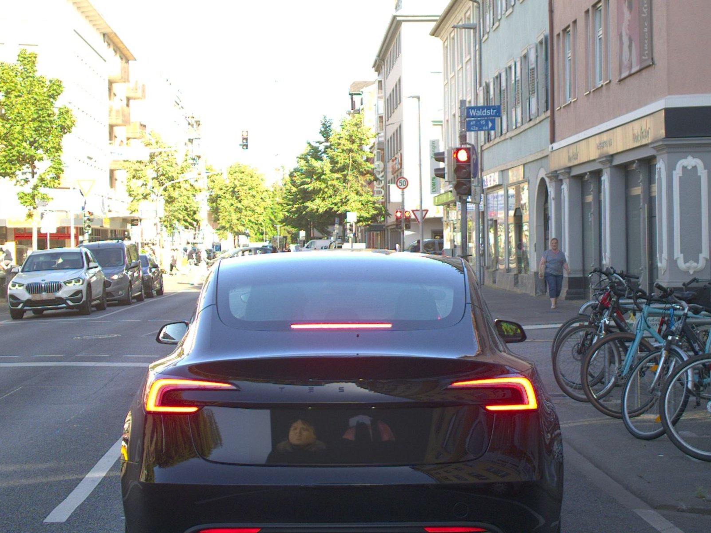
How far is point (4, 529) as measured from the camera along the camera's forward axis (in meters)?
8.11

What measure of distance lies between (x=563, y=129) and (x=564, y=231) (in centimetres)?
282

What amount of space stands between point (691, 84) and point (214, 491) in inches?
903

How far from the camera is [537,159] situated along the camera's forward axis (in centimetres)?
4478

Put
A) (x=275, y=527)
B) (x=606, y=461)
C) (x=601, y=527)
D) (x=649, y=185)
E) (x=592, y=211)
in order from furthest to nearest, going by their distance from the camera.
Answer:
(x=592, y=211) > (x=649, y=185) > (x=606, y=461) > (x=601, y=527) > (x=275, y=527)

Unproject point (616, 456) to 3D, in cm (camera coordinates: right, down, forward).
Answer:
(181, 131, 1061)

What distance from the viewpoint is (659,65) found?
28808 millimetres

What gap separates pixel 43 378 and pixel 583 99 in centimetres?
2338

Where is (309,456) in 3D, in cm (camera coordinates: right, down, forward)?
(-17, 71, 569)

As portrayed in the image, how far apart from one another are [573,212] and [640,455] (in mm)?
28726

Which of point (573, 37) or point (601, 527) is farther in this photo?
point (573, 37)

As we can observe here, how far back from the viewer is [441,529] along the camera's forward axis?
5.72 metres

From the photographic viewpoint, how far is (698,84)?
1071 inches

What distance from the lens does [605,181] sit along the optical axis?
1379 inches

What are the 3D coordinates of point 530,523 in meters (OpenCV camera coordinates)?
(0.66, 0.96, 5.75)

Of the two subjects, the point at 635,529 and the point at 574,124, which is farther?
the point at 574,124

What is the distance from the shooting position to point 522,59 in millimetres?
47724

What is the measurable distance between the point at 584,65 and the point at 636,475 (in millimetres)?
29238

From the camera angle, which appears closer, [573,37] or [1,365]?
[1,365]

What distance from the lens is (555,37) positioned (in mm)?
41491

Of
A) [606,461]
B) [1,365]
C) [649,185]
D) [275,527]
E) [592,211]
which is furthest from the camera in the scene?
[592,211]

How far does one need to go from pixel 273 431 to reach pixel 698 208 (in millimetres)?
22416

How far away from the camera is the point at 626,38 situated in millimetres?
32216
